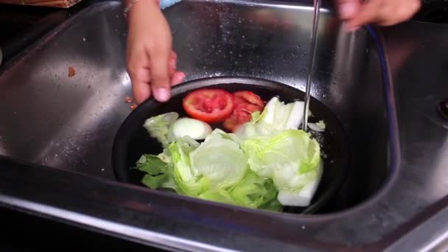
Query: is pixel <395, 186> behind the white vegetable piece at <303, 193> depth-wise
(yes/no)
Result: no
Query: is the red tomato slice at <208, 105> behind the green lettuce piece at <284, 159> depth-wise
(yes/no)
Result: yes
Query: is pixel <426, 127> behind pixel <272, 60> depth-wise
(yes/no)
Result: no
